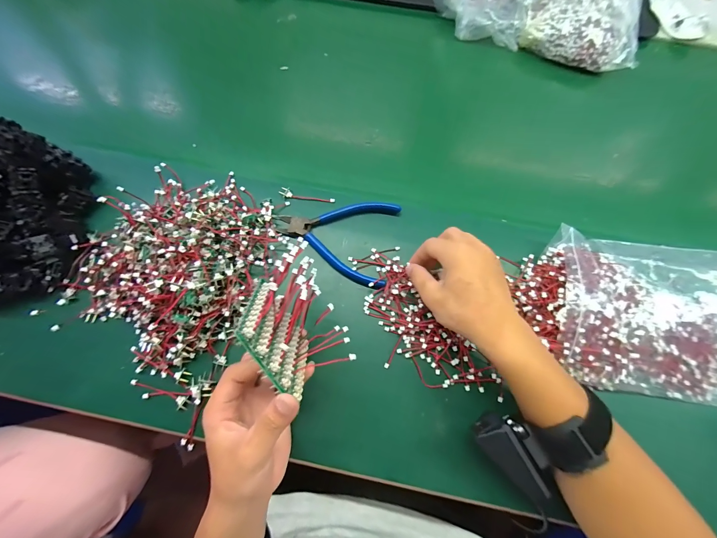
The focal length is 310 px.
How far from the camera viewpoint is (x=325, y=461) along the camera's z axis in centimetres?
29.1

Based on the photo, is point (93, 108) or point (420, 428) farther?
point (93, 108)

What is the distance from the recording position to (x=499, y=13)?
48.4 centimetres

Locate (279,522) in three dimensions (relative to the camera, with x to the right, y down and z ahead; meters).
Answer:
(-0.102, 0.327, 0.397)

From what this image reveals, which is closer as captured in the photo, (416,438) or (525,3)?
(416,438)

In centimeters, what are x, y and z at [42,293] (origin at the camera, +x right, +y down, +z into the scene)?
(-34.5, 2.7, 33.5)

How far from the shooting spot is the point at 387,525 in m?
0.392

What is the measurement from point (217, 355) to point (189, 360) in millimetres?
29

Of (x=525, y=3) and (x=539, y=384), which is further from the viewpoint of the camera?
(x=525, y=3)

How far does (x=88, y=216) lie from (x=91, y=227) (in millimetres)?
16

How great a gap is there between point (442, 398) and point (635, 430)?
257mm

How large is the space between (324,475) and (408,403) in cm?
20.0

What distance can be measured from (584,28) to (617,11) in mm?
61

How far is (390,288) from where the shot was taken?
0.338 metres

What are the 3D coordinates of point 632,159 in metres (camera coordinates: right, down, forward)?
(0.777, -0.310, 0.871)

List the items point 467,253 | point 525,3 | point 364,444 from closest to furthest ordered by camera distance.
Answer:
point 467,253
point 364,444
point 525,3

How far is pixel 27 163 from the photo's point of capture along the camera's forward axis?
0.327 meters

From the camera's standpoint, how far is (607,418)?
234mm

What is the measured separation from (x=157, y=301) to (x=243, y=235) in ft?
0.355

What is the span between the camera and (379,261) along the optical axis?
1.173 ft

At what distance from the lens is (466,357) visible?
0.319 metres

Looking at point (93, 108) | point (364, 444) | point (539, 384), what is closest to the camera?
point (539, 384)

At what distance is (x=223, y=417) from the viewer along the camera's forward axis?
0.251 meters
